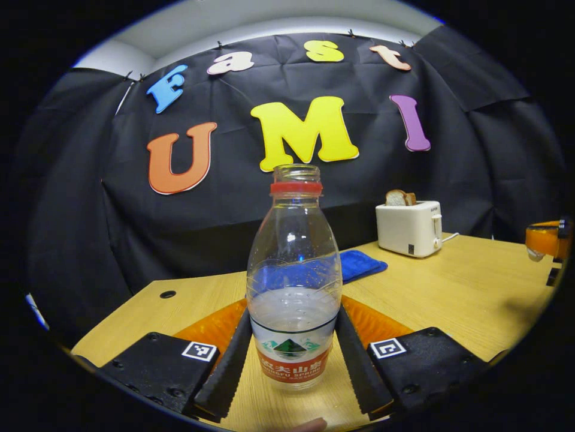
depth of the bottle near [294, 276]: 94 millimeters
depth of the spot at [156, 182]: 565 millimeters
depth of the spot at [134, 219]: 549 millimeters
depth of the spot at [368, 185]: 601 millimeters
depth of the spot at [147, 308]: 339 millimeters
depth of the spot at [149, 119]: 580 millimeters
the spot at [420, 264] depth estimate: 376 millimeters
the spot at [405, 233] range from camera: 449 millimeters
